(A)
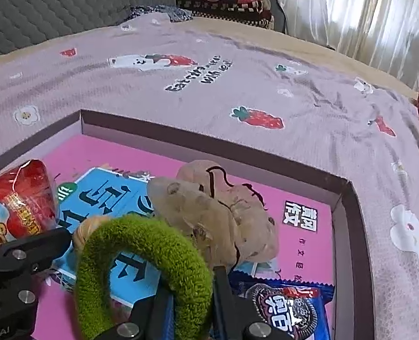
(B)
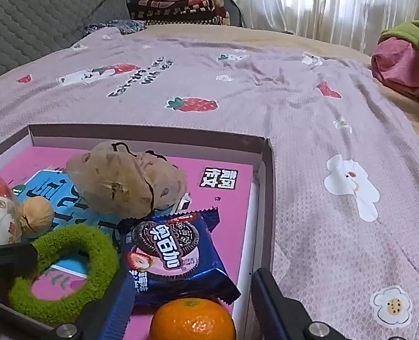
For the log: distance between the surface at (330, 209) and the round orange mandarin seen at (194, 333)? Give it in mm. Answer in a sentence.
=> The distance separating the surface at (330, 209) and the round orange mandarin seen at (194, 333) is roughly 174 millimetres.
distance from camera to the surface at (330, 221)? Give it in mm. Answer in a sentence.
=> The surface at (330, 221) lies at roughly 216 millimetres from the camera.
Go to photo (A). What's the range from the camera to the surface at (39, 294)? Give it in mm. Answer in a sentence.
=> The distance between the lens and the surface at (39, 294) is 137 millimetres.
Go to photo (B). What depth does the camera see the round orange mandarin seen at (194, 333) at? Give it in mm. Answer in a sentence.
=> The z-distance from the camera to the round orange mandarin seen at (194, 333) is 102 millimetres.
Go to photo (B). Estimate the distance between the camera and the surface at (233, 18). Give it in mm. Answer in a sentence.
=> The camera sees the surface at (233, 18) at a depth of 2299 millimetres.
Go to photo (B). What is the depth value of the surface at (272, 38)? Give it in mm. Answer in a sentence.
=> The estimated depth of the surface at (272, 38) from the camera is 1206 millimetres.
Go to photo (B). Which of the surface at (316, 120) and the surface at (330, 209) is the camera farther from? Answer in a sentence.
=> Ranking the surface at (316, 120) and the surface at (330, 209) by depth, the farther comes out as the surface at (316, 120).
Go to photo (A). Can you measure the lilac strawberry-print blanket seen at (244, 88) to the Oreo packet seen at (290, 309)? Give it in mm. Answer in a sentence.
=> As the crow flies, the lilac strawberry-print blanket seen at (244, 88) to the Oreo packet seen at (290, 309) is 422 millimetres.
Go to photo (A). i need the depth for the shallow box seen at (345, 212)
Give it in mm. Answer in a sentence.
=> The distance from the camera to the shallow box seen at (345, 212) is 232 millimetres.
